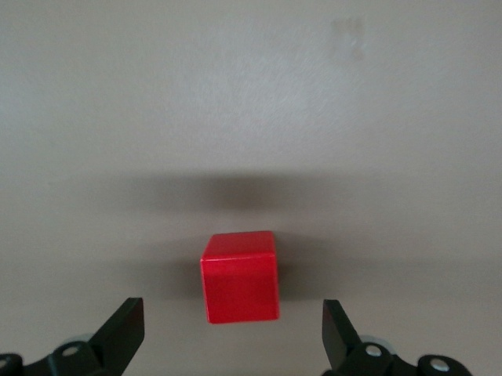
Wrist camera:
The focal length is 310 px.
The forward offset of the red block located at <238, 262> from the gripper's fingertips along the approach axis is 0.036 meters.
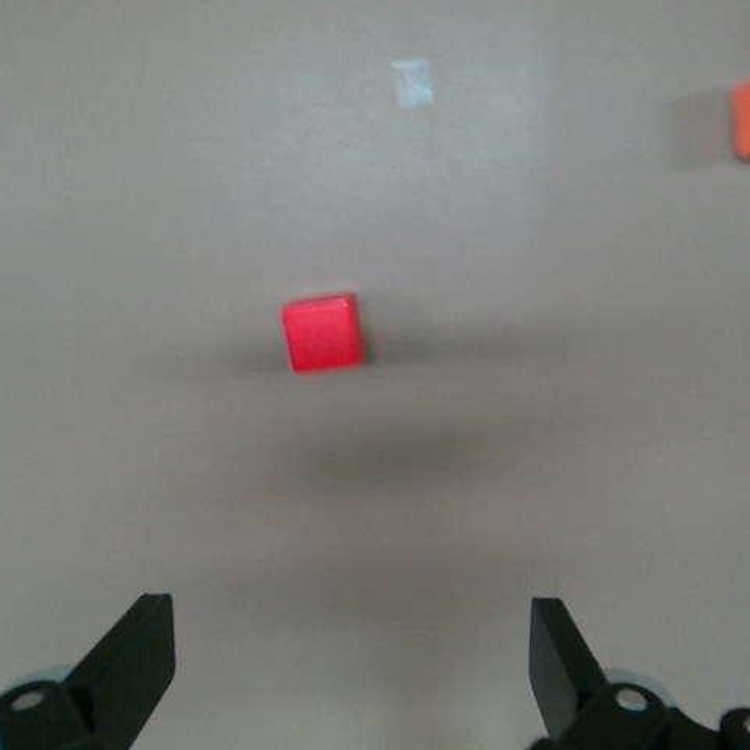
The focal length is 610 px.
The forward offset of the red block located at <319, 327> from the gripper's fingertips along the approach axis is 0.275 meters.
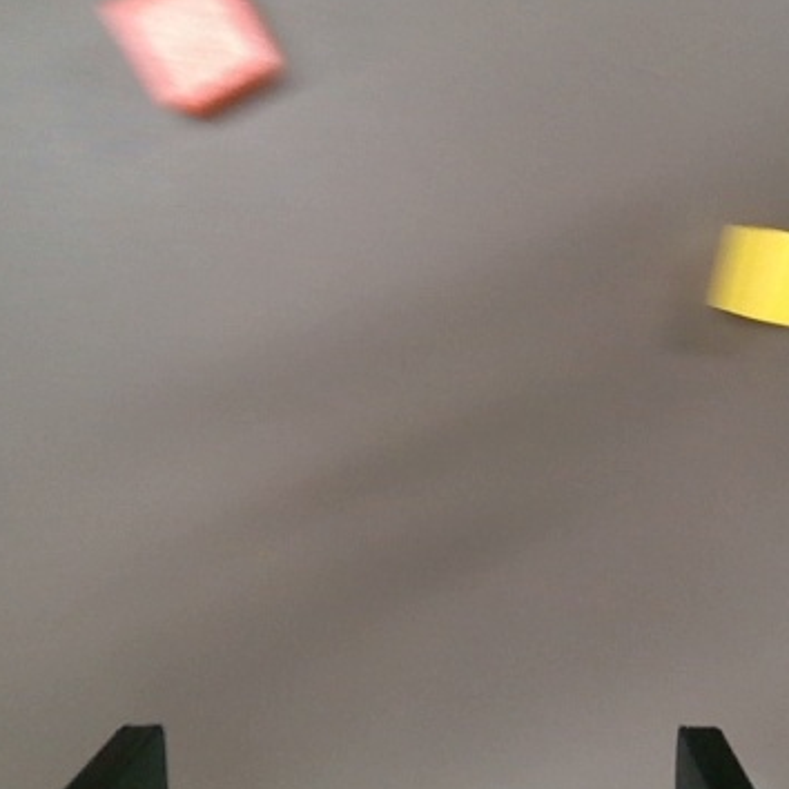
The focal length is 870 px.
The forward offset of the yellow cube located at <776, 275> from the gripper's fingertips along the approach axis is 0.329 meters.
